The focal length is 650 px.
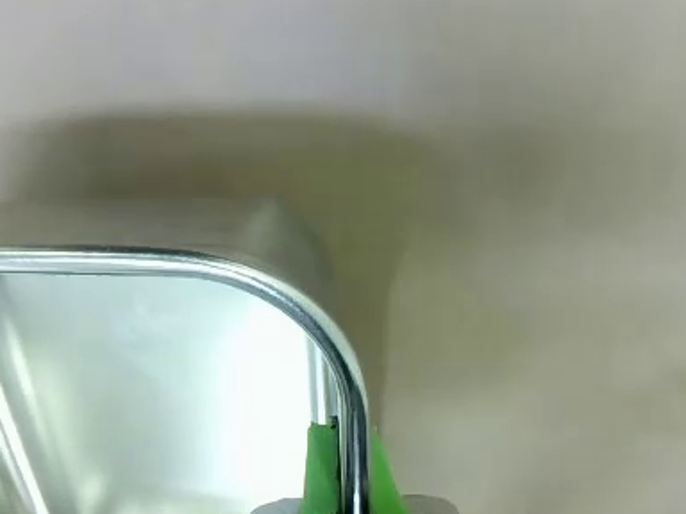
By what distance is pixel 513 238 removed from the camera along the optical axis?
0.175m

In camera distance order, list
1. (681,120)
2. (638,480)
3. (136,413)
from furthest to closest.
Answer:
(638,480) > (136,413) > (681,120)

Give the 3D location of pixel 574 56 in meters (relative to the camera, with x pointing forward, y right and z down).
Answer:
(0.154, 0.060, -0.052)

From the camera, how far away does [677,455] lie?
0.199 metres

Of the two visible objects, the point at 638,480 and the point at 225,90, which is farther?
the point at 638,480

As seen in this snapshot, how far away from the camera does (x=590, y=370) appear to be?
189 mm

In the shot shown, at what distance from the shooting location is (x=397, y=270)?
182 millimetres

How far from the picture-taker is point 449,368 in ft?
0.631

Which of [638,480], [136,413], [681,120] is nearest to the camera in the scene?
[681,120]

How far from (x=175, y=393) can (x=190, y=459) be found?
26 millimetres

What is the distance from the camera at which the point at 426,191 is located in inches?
6.78

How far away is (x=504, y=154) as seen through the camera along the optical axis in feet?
0.545

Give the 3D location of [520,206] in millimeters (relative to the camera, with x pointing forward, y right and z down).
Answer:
(171, 48, -14)

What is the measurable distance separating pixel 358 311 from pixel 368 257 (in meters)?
0.017

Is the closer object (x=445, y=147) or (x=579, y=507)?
(x=445, y=147)

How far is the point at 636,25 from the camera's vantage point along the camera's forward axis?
14.9 cm

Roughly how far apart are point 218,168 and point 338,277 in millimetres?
45

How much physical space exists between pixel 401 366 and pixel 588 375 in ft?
0.194

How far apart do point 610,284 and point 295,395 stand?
9.6 centimetres

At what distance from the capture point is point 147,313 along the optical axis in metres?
0.168

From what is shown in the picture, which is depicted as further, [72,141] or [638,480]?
[638,480]

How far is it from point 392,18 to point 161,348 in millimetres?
108

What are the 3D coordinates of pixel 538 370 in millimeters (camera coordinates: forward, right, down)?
(190, 60, 34)
